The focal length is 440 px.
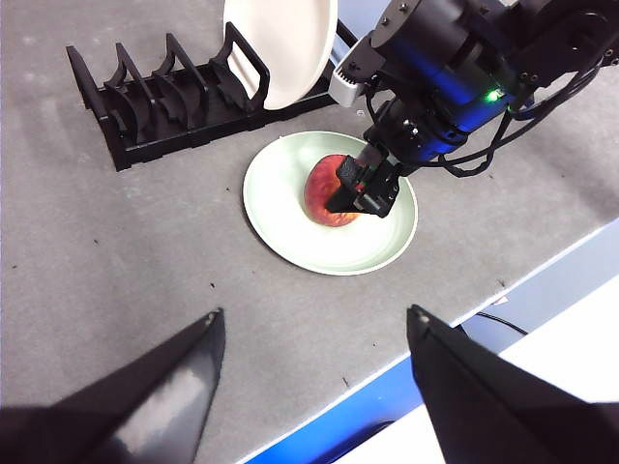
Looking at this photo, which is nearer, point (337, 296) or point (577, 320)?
point (337, 296)

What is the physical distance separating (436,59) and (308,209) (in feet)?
0.729

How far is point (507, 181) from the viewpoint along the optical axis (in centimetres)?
58.6

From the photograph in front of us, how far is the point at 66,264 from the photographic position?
0.426m

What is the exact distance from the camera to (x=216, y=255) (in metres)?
0.459

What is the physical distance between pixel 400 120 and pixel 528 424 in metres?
0.329

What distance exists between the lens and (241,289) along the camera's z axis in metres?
0.443

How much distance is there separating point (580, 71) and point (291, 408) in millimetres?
345

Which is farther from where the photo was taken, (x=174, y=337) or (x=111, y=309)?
(x=111, y=309)

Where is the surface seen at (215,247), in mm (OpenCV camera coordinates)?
(-107, 16, 463)

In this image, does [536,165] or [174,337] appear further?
[536,165]

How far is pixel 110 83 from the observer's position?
0.516 metres

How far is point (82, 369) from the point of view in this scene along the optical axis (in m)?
0.380

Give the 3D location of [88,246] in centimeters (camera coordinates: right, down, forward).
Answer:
(-22.7, 1.4, 44.0)

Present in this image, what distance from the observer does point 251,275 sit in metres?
0.454

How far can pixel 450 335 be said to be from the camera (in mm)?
108

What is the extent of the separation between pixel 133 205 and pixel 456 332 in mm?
434

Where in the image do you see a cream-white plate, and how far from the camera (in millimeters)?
(281, 43), 540 millimeters
